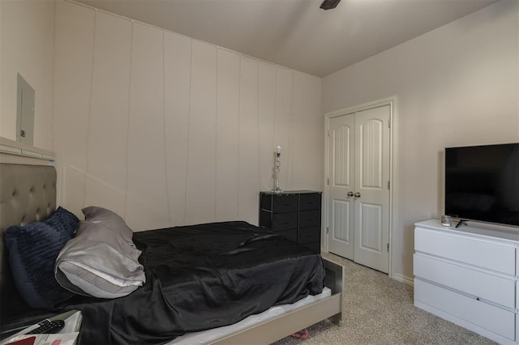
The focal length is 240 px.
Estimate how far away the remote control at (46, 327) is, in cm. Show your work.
Edge pixels: (32, 330), (63, 326)
Actual size across the view ≈ 12.5 cm
Size in the image = √((63 - 32)² + (330 - 326)²) = 31 px
Distance = focal length × actual size / size in the image = 240 × 12.5 / 31 = 96.8 cm
